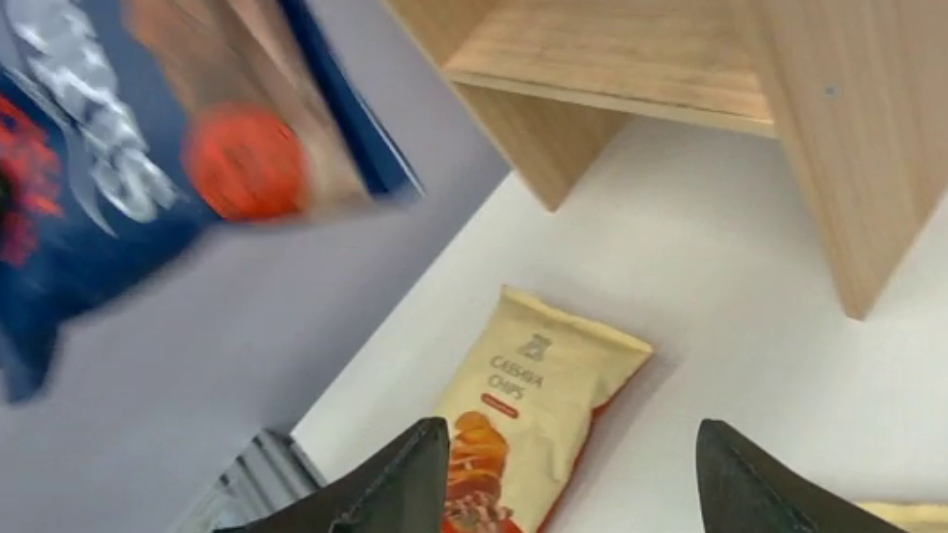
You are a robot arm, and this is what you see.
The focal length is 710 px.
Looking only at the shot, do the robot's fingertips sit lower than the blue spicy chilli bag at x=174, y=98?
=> yes
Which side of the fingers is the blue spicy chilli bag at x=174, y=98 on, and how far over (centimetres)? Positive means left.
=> 9.9
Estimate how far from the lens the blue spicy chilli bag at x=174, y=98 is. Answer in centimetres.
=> 17.6
